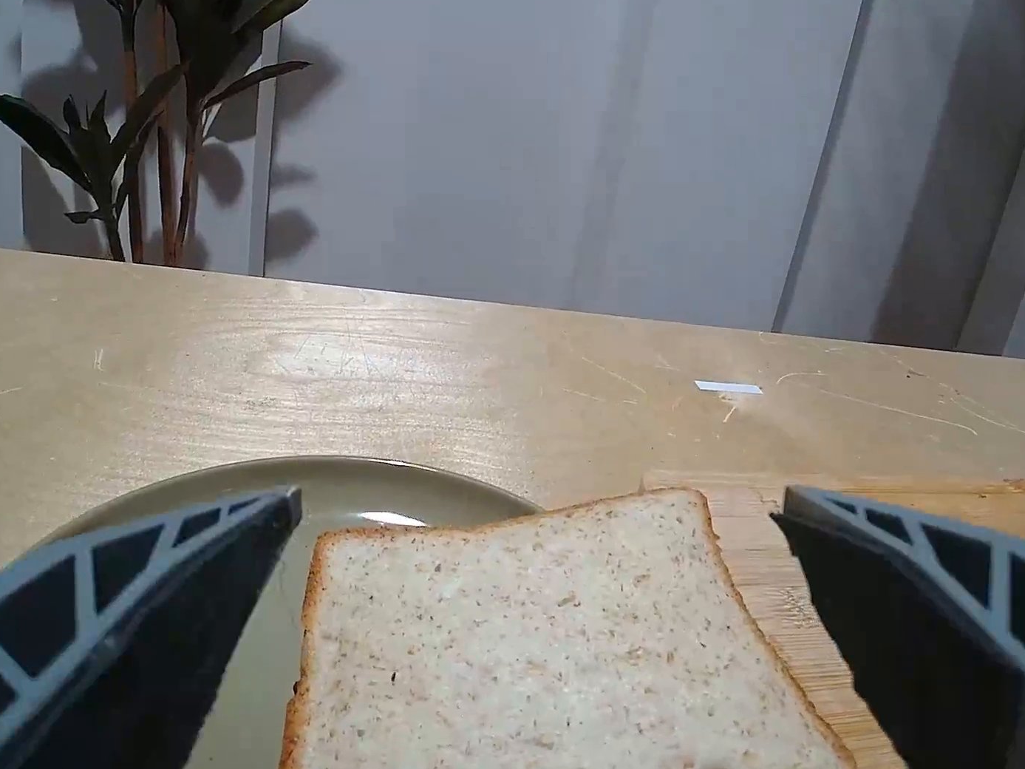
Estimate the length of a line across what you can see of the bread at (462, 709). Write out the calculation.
Real size ≈ 12.4 cm
Opposite edges: (284, 741), (775, 653)
Size in pixels = sqrt((775 - 284)^2 + (741 - 653)^2) = 499 px
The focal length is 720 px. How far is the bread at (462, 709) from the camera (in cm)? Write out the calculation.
Distance from the camera = focal length * real size / size in pixels = 720 * 12.4 / 499 = 17.9 cm
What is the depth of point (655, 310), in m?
1.78
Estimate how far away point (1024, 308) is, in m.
2.00
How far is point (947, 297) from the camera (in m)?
2.17
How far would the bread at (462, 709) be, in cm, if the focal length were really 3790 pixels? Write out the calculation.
Distance from the camera = focal length * real size / size in pixels = 3790 * 12.4 / 499 = 94.2 cm
